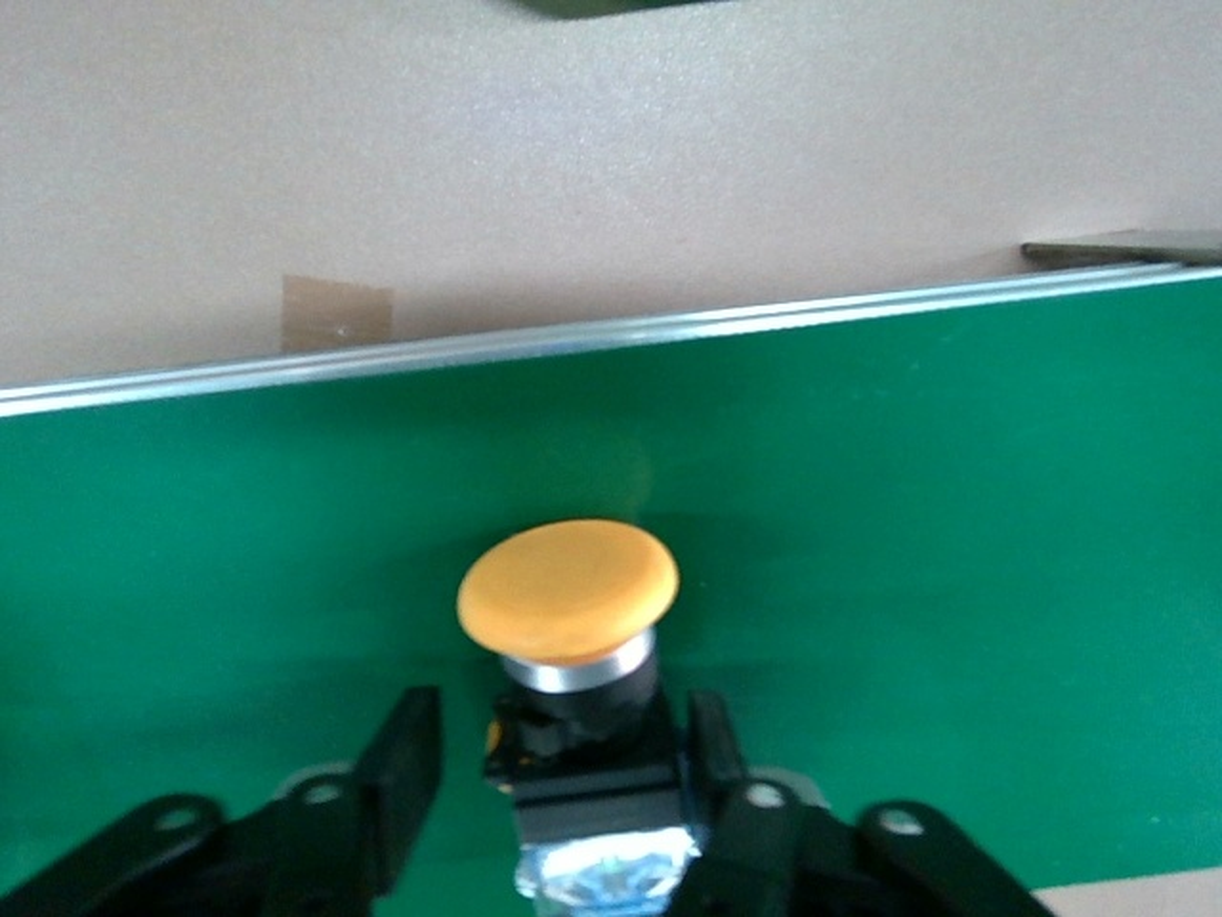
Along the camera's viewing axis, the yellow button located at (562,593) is 12.9 cm out.
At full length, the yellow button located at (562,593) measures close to 3.9 cm.
